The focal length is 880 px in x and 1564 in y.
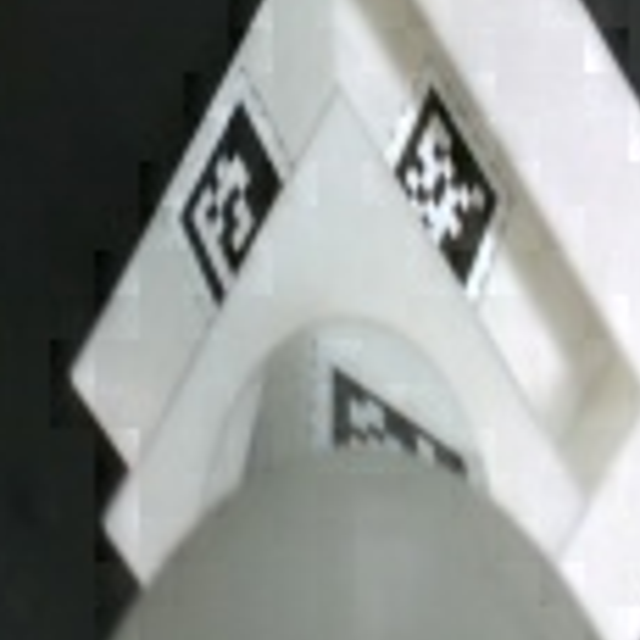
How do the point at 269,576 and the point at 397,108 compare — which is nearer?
the point at 269,576

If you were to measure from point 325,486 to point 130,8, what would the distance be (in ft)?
0.426

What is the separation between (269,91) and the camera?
18.2 cm

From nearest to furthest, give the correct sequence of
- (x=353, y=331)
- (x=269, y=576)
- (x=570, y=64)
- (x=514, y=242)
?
(x=269, y=576) < (x=353, y=331) < (x=570, y=64) < (x=514, y=242)

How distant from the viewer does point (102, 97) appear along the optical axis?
197 mm

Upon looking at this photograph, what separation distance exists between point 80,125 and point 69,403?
0.037 meters

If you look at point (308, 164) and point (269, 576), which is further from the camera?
point (308, 164)

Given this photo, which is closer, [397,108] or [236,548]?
[236,548]

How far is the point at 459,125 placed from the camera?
0.184 meters

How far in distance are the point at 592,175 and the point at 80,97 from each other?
0.362 feet

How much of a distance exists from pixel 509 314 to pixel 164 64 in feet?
0.270

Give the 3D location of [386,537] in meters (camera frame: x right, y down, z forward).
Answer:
(0.006, 0.011, 0.078)

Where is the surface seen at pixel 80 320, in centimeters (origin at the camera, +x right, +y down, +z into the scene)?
(-5.5, 0.0, 20.3)

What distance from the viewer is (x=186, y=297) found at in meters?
0.185

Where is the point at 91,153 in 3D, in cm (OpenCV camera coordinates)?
(-5.2, -2.1, 19.8)

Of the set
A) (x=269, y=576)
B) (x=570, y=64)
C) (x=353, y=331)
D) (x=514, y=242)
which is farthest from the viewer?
(x=514, y=242)

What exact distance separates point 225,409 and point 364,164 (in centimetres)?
3.1

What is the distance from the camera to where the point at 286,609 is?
0.076 m

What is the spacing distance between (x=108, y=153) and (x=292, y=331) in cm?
7.9

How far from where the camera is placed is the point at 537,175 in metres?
0.168

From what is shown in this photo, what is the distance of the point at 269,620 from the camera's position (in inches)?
2.97

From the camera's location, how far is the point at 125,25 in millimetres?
195

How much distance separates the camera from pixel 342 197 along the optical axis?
13.5 centimetres
